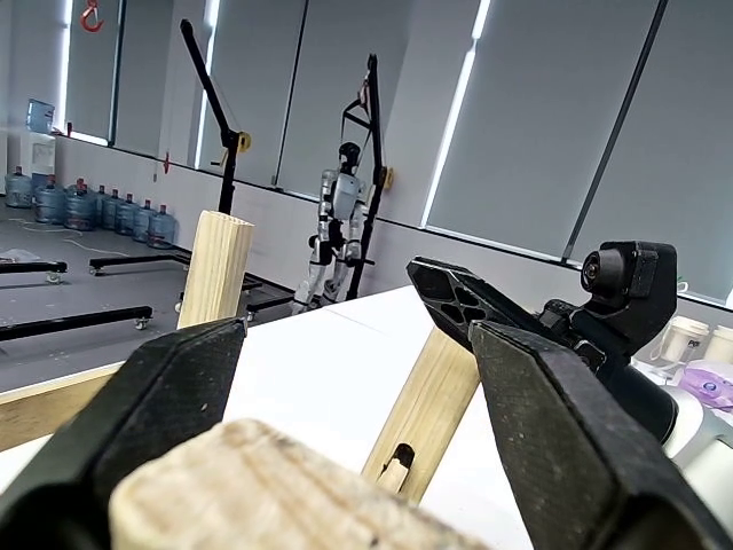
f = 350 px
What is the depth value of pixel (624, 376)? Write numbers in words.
sixteen centimetres
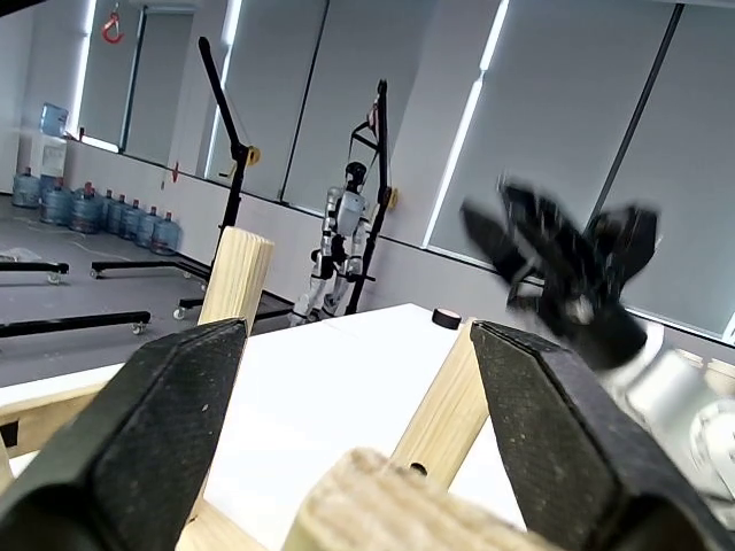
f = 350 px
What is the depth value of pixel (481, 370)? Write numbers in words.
ten centimetres
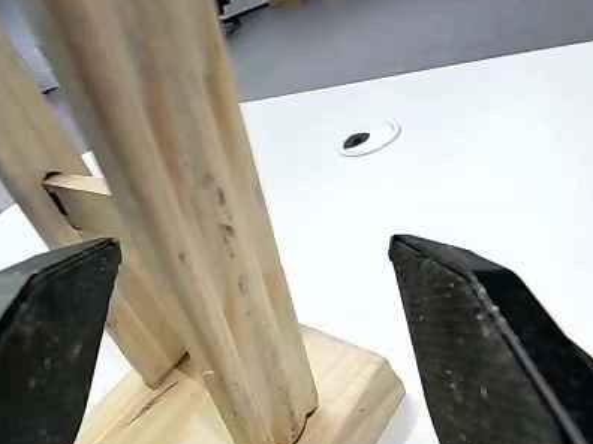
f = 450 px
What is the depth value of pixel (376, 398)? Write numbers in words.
twenty centimetres
